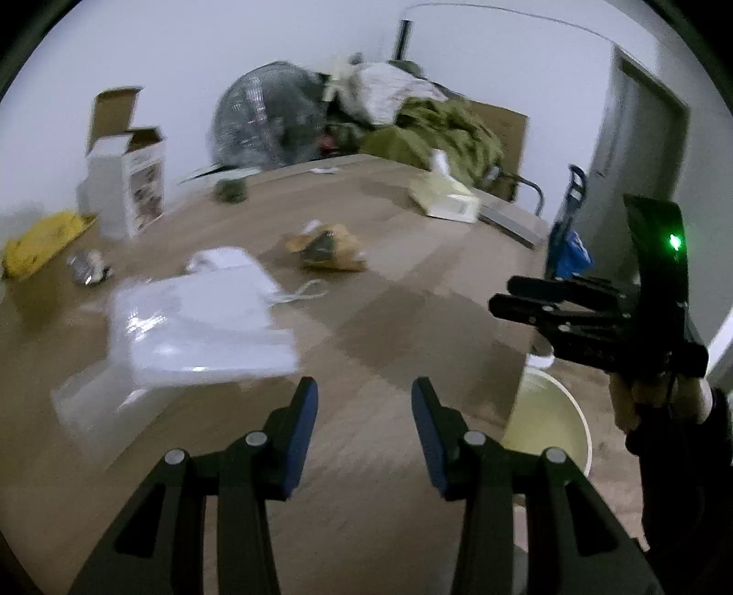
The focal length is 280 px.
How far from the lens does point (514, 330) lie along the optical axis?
0.255 meters

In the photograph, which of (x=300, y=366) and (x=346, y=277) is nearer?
(x=300, y=366)

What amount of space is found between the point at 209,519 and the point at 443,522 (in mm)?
127

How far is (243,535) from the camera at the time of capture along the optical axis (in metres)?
0.042

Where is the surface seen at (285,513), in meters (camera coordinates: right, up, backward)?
(-0.040, -0.105, -0.114)

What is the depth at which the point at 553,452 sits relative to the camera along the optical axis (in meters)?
0.063

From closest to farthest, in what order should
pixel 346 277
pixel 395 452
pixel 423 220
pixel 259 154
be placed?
pixel 395 452, pixel 346 277, pixel 423 220, pixel 259 154

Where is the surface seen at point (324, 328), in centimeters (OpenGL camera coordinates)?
(-3.0, -1.3, -22.1)

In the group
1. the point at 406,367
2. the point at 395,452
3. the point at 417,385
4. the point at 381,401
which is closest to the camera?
the point at 417,385

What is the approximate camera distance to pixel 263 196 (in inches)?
17.03

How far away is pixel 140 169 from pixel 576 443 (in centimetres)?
76.3

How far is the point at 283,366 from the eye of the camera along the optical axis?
6.47 inches

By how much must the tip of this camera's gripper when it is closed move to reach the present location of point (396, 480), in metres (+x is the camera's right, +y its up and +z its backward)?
(0.020, -0.061, -0.008)

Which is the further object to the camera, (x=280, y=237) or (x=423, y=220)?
(x=423, y=220)

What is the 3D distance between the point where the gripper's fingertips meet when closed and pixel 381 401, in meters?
0.056

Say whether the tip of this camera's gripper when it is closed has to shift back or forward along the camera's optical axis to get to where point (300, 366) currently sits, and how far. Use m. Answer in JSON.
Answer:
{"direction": "forward", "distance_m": 0.060}

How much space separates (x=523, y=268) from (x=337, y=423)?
13.74 inches

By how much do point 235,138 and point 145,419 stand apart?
801mm

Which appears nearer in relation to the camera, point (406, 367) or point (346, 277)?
point (406, 367)

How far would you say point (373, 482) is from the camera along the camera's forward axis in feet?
0.446

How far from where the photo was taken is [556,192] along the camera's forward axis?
1.556 meters

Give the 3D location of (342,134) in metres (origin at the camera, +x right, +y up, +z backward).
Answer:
(-0.068, 0.630, -0.854)

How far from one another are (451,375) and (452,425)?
0.124m

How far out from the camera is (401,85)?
802mm

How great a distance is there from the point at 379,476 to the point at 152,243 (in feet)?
1.194

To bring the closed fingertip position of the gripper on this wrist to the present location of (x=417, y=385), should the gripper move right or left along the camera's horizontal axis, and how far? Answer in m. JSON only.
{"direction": "right", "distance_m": 0.023}

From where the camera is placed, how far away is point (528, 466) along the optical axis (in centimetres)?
6.5
